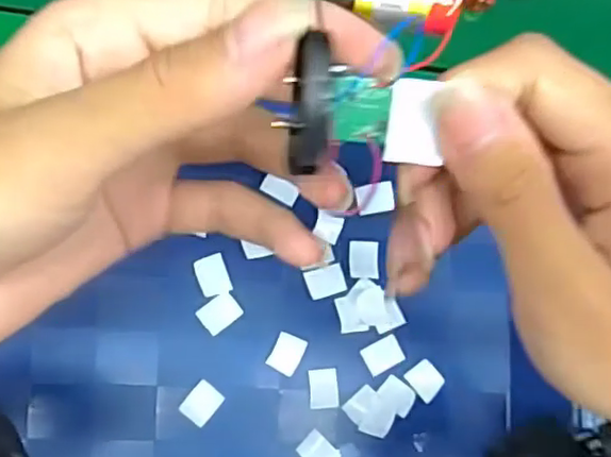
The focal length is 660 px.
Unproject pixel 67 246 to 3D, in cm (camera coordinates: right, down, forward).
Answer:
(-7.2, 0.6, 19.5)

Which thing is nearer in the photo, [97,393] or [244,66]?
[244,66]

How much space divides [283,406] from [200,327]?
0.191ft

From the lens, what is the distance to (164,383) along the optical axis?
1.052 ft

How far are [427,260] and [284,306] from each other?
0.16 metres

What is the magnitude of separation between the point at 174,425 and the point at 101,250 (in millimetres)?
146

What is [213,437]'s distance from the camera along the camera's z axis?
31.8 cm

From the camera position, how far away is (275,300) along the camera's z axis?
33.7 cm

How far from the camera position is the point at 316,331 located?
1.108 ft

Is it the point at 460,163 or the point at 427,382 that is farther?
the point at 427,382

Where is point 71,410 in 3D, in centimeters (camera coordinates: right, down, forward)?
(-11.7, 9.1, 31.2)

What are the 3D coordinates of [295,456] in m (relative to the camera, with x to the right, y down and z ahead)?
(-0.006, 0.116, 0.322)

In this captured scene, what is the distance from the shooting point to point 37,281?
0.19 metres

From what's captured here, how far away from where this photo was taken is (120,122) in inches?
5.53

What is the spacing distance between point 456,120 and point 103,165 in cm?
8.4

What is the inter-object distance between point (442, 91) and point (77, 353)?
0.757 feet

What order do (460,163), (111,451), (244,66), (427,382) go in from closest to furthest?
(244,66)
(460,163)
(111,451)
(427,382)

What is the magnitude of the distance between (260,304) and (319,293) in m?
0.03

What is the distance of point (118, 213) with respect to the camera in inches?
8.00

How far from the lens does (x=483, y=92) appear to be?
164 mm

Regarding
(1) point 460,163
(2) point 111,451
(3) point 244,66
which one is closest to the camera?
(3) point 244,66

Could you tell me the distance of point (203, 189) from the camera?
0.686 ft

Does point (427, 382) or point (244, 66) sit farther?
point (427, 382)
